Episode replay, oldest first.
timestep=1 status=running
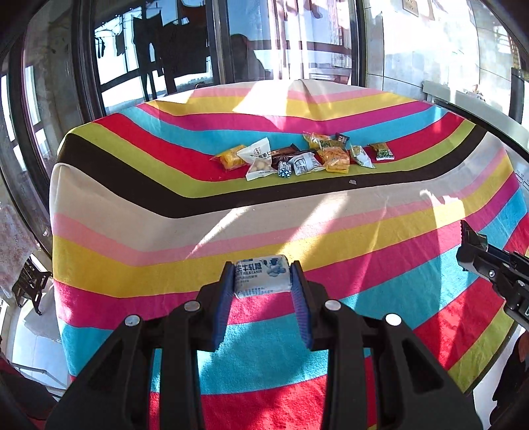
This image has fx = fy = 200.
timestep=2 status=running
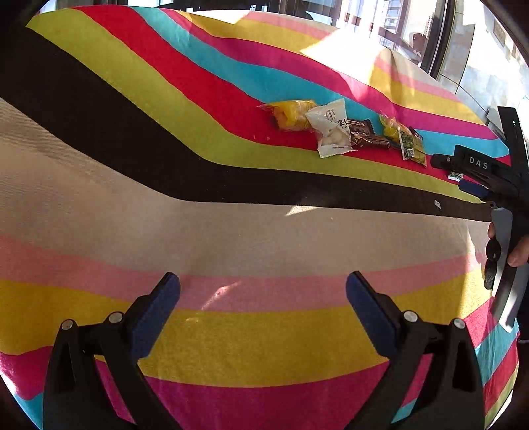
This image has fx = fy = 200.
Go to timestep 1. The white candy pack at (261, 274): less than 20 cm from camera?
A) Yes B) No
A
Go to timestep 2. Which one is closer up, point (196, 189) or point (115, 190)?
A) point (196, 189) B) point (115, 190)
B
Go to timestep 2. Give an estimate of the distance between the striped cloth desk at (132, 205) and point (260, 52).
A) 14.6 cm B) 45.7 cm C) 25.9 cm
C
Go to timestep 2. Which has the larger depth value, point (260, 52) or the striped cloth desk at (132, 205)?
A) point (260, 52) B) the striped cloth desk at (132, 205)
A
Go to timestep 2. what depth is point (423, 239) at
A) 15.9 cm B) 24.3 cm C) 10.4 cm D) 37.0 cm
A
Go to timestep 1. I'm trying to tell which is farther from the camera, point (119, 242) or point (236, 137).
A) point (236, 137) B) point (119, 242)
A
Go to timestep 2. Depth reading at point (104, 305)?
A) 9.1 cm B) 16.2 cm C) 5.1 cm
A
